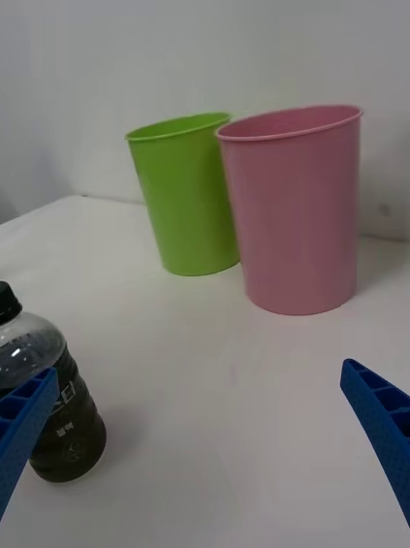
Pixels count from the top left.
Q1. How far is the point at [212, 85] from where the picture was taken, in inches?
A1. 26.6 inches

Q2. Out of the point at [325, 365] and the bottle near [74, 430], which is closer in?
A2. the bottle near [74, 430]

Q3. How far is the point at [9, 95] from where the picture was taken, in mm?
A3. 1179 millimetres

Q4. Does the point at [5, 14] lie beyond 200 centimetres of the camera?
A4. no

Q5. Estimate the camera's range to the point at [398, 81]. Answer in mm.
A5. 489 millimetres

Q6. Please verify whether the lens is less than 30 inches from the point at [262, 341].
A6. yes

